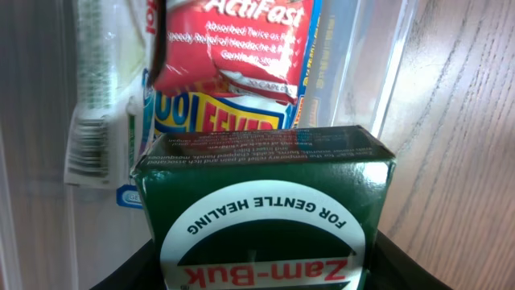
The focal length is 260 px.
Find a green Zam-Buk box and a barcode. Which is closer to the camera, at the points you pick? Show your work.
Green Zam-Buk box: pixel (263, 200), depth ≈ 6.3 cm
Barcode: pixel (88, 148), depth ≈ 10.5 cm
Compare the depths: 6.3 < 10.5
Closer to the camera: green Zam-Buk box
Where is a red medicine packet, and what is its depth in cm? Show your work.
Pixel: (236, 39)
Opposite edges: (167, 38), (303, 52)
Apparent size = √((303 − 167)² + (52 − 38)²) = 137 px
Real size ≈ 5.8 cm
Distance from the camera = focal length × real size / apparent size = 260 × 5.8 / 137 = 11.0 cm
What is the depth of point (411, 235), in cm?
22.0
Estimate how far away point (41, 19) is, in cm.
16.5
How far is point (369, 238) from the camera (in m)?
0.069
